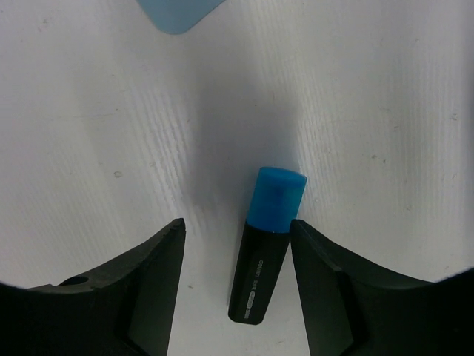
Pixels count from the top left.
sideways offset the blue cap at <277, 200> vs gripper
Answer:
2 cm right
